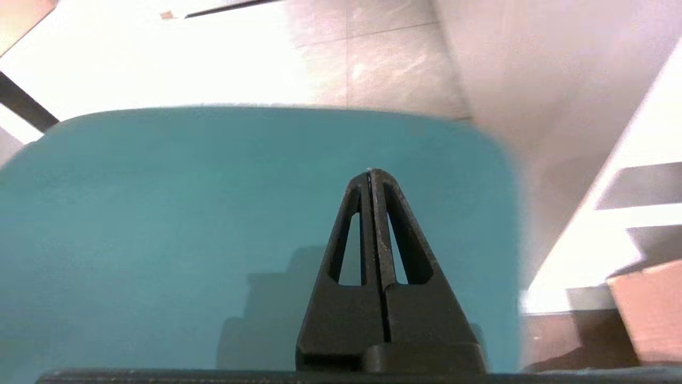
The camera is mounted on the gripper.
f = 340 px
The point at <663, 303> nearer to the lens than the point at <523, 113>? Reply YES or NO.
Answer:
YES.
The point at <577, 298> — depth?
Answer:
685mm.
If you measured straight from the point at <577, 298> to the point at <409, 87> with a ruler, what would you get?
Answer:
822mm.
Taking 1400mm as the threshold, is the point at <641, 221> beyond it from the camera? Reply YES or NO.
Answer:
NO.
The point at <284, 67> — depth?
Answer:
1427mm.
